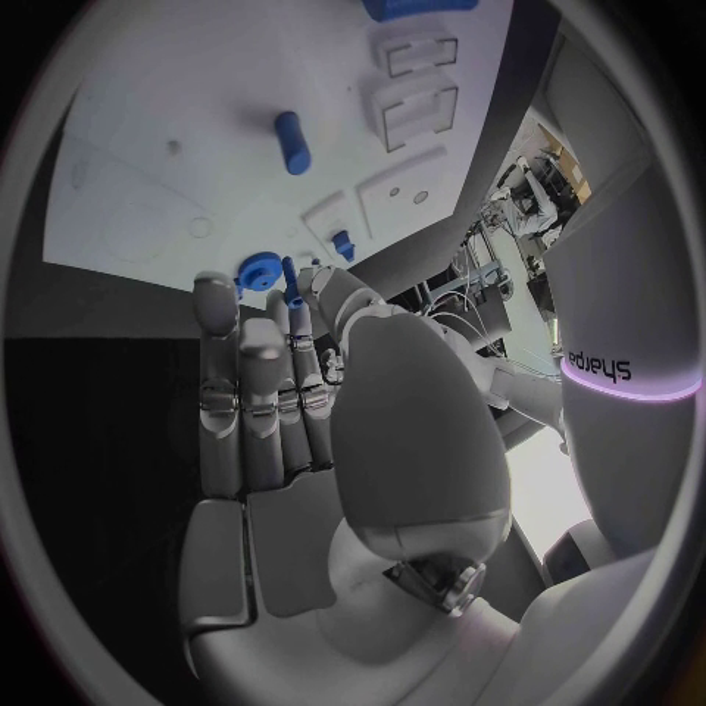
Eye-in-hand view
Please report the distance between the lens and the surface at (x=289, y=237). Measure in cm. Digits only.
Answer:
21.7
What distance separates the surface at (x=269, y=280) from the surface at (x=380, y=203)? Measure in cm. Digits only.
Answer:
16.2
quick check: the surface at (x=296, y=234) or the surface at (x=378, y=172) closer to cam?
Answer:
surface at (x=378, y=172)
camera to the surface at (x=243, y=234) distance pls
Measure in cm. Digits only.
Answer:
17.6
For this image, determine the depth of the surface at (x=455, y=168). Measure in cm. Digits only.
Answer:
19.5
